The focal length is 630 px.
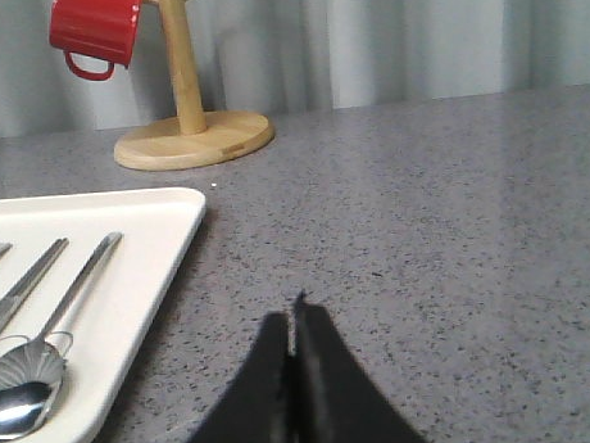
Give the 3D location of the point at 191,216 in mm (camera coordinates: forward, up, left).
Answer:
(428, 4, 70)

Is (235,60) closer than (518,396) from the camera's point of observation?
No

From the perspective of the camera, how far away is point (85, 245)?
0.411 meters

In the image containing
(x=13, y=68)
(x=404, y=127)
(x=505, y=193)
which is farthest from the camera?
(x=13, y=68)

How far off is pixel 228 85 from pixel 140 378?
43.5 centimetres

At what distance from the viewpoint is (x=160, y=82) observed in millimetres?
675

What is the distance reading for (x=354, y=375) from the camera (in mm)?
90

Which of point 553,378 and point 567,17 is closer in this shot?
point 553,378

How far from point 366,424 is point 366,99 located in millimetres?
602

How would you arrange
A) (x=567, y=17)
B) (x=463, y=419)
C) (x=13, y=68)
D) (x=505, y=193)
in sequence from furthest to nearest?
(x=13, y=68) → (x=567, y=17) → (x=505, y=193) → (x=463, y=419)

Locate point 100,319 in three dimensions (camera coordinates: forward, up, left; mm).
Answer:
(328, -50, 100)

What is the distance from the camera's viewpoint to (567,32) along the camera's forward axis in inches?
24.81

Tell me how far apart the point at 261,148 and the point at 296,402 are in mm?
478

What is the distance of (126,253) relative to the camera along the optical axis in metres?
0.393

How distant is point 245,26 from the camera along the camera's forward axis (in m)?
0.629

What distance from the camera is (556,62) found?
25.37 inches

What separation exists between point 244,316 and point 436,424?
0.114 meters

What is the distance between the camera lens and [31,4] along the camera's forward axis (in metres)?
0.653

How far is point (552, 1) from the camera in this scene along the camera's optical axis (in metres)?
0.621

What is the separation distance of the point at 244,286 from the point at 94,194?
0.173 m

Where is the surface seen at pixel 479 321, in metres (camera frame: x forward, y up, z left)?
(0.294, -0.045, -0.084)

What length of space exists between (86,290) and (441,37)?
446 mm

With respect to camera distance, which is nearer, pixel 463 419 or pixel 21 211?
pixel 463 419
